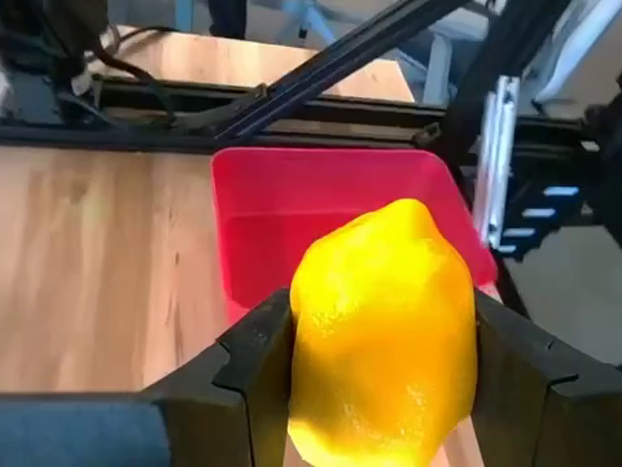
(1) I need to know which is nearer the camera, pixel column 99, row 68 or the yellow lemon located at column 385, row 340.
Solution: the yellow lemon located at column 385, row 340
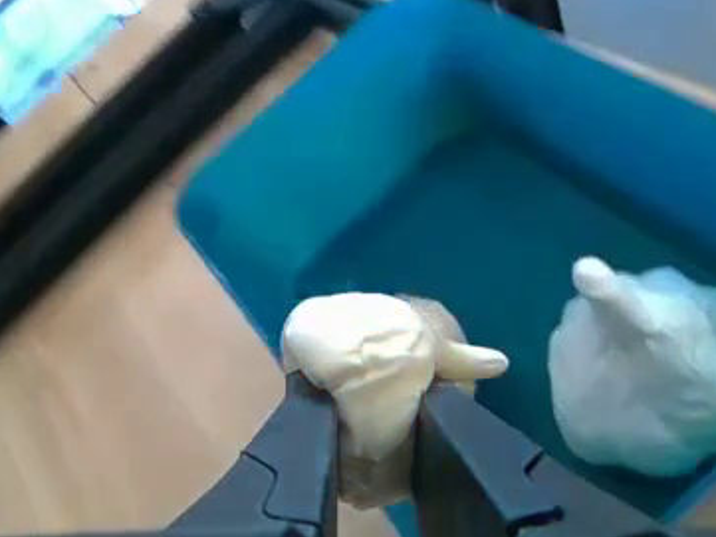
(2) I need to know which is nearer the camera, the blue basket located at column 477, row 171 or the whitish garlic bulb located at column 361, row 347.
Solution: the whitish garlic bulb
